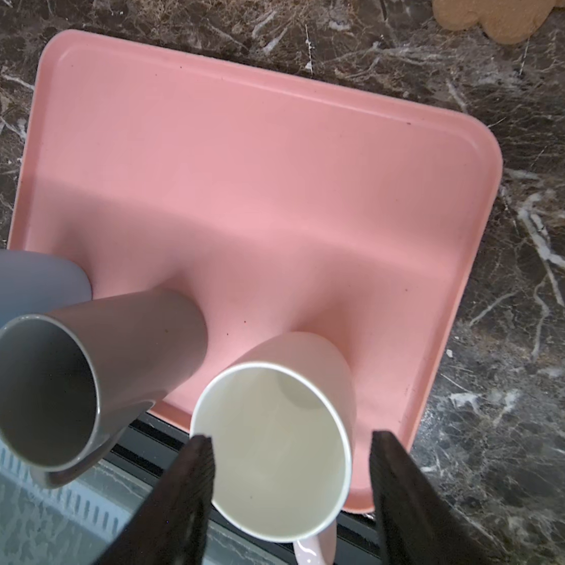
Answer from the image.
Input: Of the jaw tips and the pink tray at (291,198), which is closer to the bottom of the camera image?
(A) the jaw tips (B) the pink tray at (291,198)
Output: (A)
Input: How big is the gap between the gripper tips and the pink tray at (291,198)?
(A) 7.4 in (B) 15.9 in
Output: (A)
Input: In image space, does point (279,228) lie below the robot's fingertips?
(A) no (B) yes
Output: (A)
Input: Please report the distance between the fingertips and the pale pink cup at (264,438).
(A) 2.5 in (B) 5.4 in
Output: (B)
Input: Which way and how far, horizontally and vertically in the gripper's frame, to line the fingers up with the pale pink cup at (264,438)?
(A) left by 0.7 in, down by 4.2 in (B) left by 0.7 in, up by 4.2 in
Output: (A)
